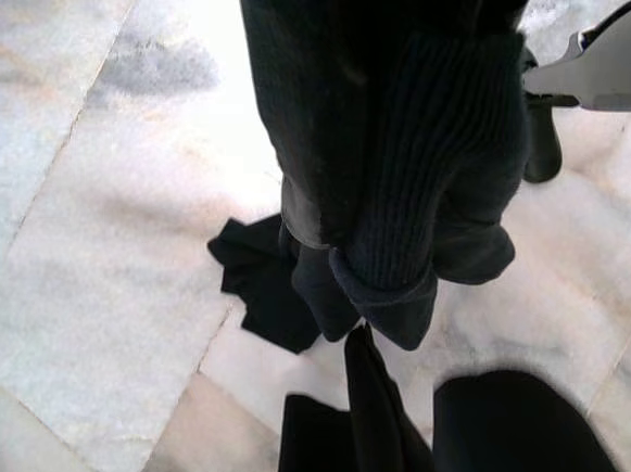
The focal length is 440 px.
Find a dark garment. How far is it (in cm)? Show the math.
Location: (256, 276)
Opposite edges: (240, 224), (282, 346)
Size in pixels = sqrt((282 - 240)**2 + (346 - 224)**2) = 129 px
Physical size ~ 17.3 cm
Depth = focal length * physical size / size in pixels = 440 * 17.3 / 129 = 59.0 cm
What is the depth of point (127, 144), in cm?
57.4
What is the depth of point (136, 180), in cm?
57.8
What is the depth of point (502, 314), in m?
0.594
